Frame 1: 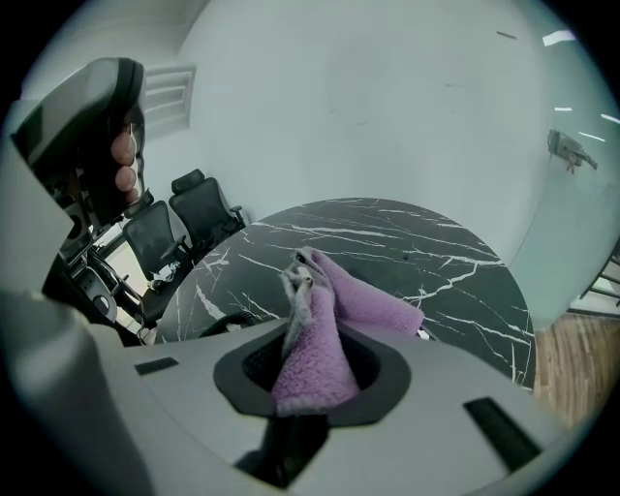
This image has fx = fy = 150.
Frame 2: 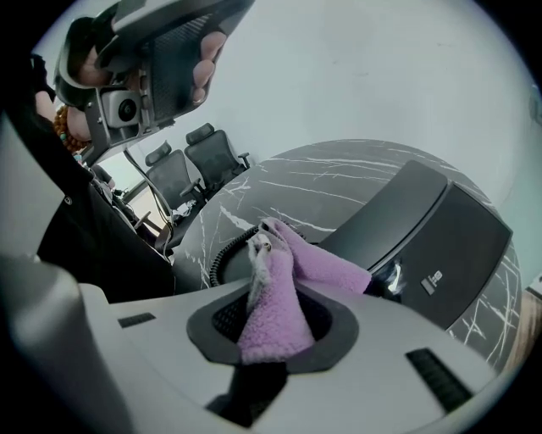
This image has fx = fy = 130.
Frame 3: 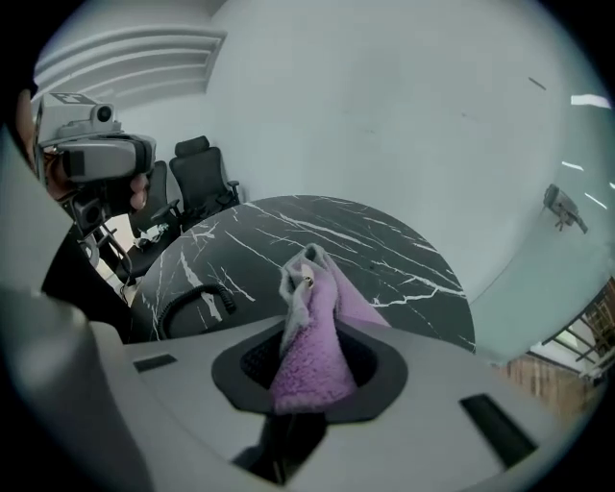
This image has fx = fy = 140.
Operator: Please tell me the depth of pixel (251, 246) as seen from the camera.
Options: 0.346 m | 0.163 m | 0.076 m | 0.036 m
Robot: 0.346 m
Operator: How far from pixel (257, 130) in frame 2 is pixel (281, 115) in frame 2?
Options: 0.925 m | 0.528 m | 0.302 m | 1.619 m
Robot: 0.302 m
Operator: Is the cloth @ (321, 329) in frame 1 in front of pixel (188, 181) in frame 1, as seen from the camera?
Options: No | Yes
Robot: Yes
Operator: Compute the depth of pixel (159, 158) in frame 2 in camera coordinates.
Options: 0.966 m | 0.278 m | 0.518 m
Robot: 0.966 m
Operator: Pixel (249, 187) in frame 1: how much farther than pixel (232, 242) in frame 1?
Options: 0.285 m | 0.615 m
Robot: 0.615 m
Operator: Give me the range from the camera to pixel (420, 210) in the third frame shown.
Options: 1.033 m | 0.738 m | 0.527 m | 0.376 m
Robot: 0.527 m
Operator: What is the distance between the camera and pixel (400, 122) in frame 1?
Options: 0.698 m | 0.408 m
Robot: 0.408 m
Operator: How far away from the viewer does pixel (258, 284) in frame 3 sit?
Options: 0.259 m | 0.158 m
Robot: 0.259 m
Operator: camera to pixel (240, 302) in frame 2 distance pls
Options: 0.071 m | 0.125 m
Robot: 0.071 m
